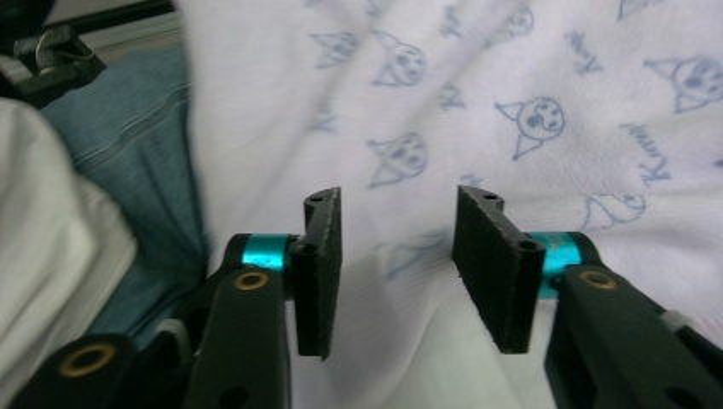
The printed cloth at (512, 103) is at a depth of 18 centimeters.
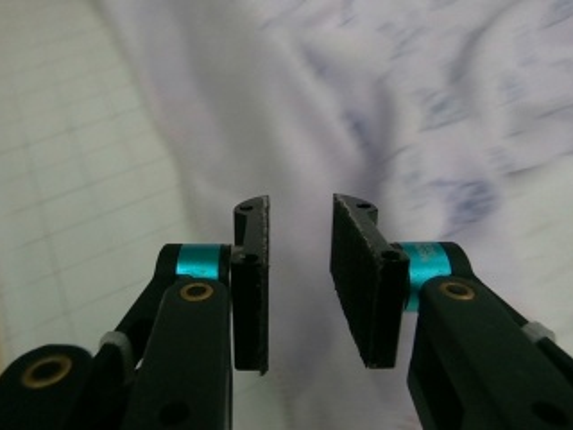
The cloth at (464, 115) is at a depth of 22 centimeters.
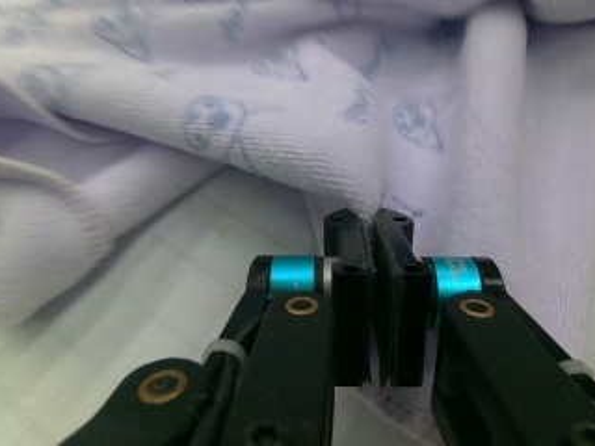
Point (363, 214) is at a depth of 11 centimeters.
